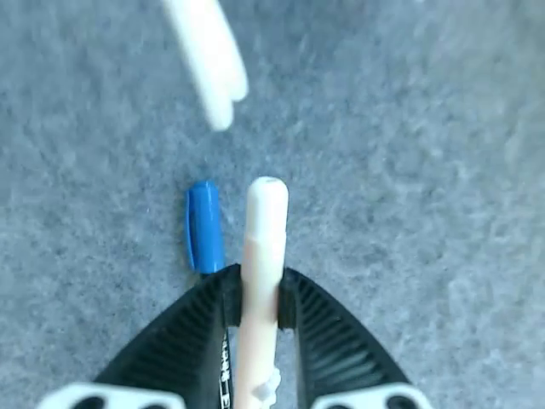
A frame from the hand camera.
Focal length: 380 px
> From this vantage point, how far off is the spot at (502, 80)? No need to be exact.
I'd estimate 8 inches.
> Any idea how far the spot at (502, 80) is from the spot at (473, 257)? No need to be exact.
Roughly 4 inches in a straight line.
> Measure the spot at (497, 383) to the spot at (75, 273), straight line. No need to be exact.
Roughly 9 inches.
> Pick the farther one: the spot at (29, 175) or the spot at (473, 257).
The spot at (473, 257) is deeper.
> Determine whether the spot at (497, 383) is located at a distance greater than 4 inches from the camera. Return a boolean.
true
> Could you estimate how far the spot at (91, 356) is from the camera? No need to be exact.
7 inches.
